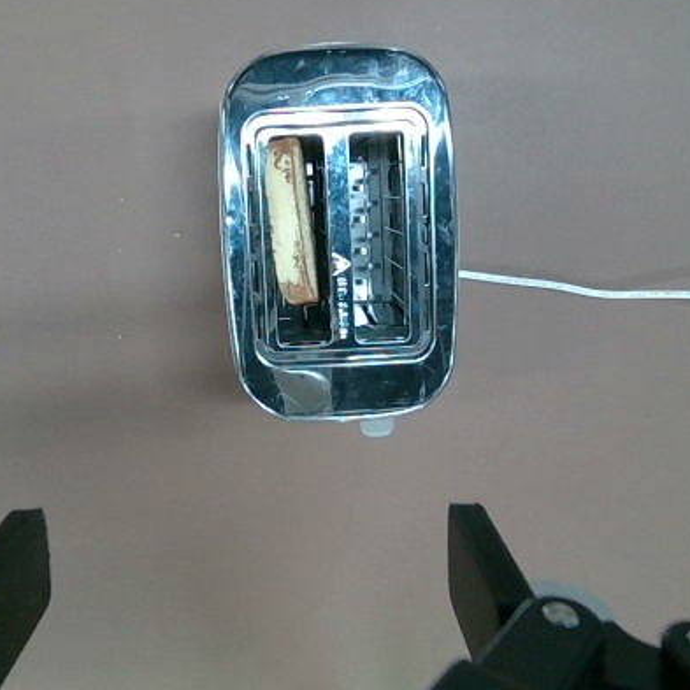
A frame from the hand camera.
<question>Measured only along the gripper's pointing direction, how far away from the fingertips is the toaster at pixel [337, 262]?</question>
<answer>288 millimeters.</answer>
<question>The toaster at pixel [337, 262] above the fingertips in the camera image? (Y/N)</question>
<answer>Y.</answer>
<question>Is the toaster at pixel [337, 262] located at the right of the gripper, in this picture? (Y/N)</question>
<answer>Y.</answer>
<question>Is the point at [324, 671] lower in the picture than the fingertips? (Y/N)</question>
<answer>Y.</answer>
